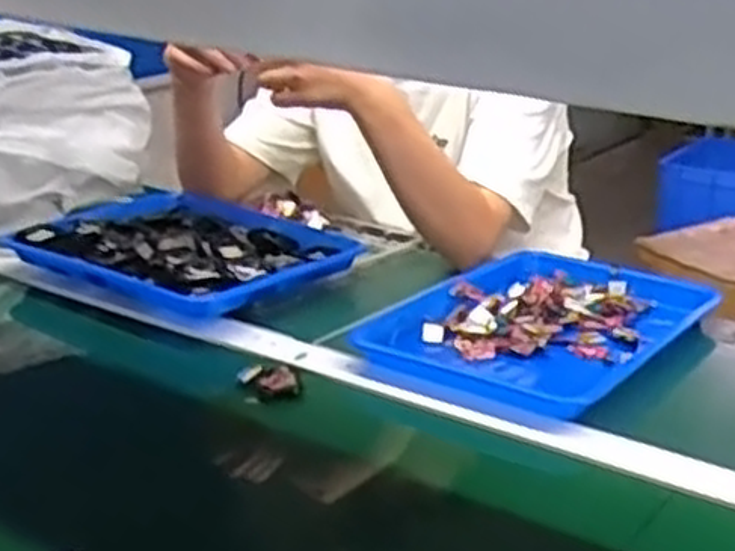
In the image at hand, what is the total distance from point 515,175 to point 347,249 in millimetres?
198

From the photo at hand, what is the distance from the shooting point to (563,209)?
135.9 centimetres

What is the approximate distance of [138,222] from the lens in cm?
118.6

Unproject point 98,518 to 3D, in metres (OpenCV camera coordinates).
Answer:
(-0.342, 0.318, 1.459)

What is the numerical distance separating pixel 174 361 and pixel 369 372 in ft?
0.978

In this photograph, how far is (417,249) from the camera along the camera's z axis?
119.2 cm

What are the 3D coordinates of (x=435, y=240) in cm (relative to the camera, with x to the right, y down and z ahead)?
(7.4, -3.6, 114.7)

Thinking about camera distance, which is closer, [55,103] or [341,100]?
[341,100]

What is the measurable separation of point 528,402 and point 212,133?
569mm

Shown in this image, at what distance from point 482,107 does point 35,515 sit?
0.786m

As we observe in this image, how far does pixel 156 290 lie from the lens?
108.1 cm

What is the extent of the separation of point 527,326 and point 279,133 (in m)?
0.498

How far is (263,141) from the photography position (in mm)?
1331

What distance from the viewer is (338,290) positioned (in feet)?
3.650

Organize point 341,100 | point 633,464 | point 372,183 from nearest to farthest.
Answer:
1. point 633,464
2. point 341,100
3. point 372,183

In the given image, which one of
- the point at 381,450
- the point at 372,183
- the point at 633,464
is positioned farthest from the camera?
the point at 372,183

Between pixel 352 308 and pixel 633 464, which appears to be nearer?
pixel 633 464

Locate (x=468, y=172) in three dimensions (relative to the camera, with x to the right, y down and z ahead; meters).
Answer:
(0.113, -0.111, 1.179)

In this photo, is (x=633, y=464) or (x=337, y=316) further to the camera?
(x=337, y=316)

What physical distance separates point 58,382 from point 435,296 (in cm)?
55.8

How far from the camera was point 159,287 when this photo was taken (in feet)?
3.558

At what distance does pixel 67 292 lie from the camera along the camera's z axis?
1.117 m

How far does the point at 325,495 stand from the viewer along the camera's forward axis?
1178 mm
